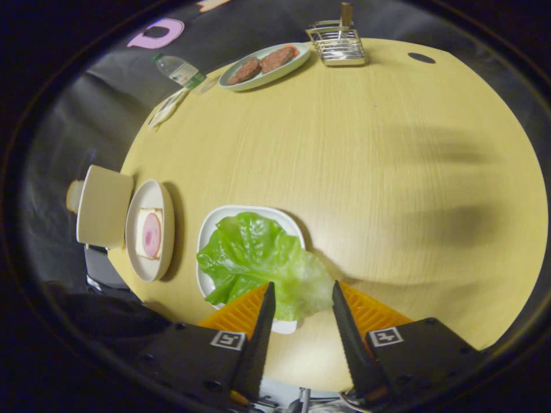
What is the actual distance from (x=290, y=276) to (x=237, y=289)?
2.78 inches

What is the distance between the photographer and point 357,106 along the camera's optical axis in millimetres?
192

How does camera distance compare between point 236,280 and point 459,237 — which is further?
point 236,280

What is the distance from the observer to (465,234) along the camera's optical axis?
0.109 metres

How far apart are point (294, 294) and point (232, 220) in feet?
0.352

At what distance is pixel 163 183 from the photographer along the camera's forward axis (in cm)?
33.8

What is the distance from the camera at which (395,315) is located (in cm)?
7.5

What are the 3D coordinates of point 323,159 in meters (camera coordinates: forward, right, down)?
(0.195, 0.051, -0.060)

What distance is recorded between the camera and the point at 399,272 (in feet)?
0.442

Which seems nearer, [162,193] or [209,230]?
[209,230]

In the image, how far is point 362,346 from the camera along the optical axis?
0.055 meters

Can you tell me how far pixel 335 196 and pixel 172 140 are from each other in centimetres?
40.5

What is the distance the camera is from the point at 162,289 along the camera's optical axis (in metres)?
0.278

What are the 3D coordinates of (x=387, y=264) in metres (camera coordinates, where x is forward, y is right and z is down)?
(0.142, 0.100, 0.061)

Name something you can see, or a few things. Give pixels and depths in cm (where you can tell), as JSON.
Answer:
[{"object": "counter", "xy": [369, 172], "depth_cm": 17.0}, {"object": "bread slice", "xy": [146, 249], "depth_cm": 29.2}, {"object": "toaster rack", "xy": [338, 45]}, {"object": "lettuce leaf", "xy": [254, 261], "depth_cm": 18.1}]

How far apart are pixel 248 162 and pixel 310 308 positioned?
0.207 m

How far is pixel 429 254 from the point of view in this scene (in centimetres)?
12.5

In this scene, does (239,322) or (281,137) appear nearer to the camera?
(239,322)
